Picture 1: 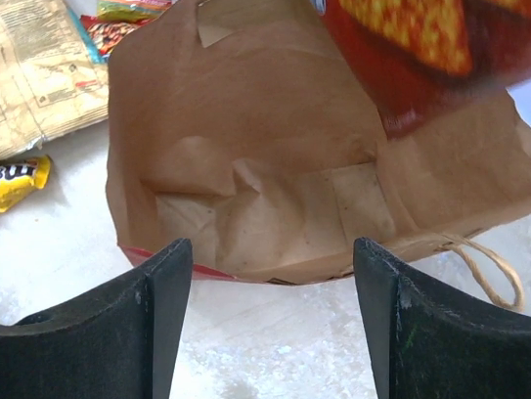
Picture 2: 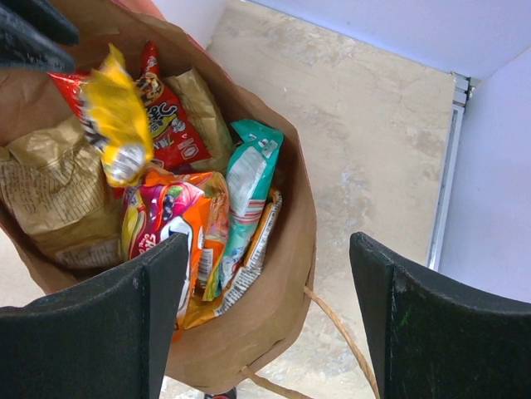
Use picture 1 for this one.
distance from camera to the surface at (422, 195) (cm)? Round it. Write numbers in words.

Forty-two centimetres.

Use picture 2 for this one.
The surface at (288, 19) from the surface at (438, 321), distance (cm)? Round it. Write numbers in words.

Sixty-one centimetres.

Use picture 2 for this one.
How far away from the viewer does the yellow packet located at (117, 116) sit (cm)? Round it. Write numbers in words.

Twenty-six centimetres.

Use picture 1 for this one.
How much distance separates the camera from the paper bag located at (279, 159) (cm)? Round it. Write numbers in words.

Forty-nine centimetres.

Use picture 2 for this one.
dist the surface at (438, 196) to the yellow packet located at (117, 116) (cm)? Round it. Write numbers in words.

Forty-eight centimetres.

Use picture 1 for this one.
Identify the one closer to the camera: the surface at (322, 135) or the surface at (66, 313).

The surface at (66, 313).

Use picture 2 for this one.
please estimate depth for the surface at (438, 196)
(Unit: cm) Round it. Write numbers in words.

Fifty-three centimetres.

